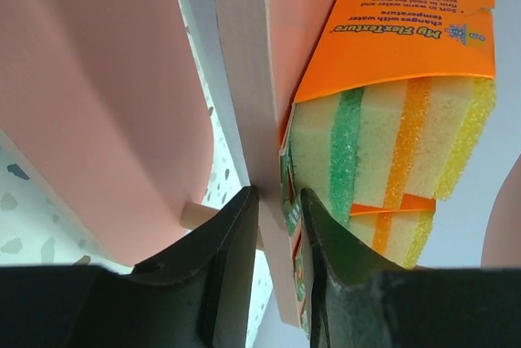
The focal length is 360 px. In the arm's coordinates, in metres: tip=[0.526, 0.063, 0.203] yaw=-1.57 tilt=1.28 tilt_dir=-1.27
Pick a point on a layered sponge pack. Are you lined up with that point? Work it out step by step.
Layered sponge pack: at (394, 101)
Where the gripper would land, going straight down: (278, 193)
Offset right in the picture ≈ 0.005 m
Offset up in the picture ≈ 0.046 m
Picture right, in the arm's axes = (cos(yaw), sin(yaw)) = (cos(-1.57), sin(-1.57)) = (0.001, -1.000)
Picture up, in the arm's axes = (-sin(yaw), cos(yaw)) = (1.000, 0.001)
Move = offset right * picture right + offset up * picture up = 0.005 * (0.001, -1.000) + 0.046 * (1.000, 0.001) = (0.046, -0.005) m
Target = tip + move = (0.526, 0.063) + (0.046, -0.005) = (0.572, 0.058) m
Distance to move = sqrt(0.046^2 + (-0.005)^2) = 0.046 m
Lined up (within 0.02 m)? 0.046 >= 0.02, so no
